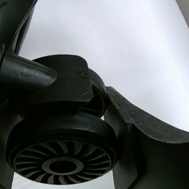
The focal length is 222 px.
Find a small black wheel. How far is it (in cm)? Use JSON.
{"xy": [62, 154], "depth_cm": 10.2}
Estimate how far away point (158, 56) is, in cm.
49.4
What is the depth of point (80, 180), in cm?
12.1
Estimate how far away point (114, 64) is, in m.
0.410
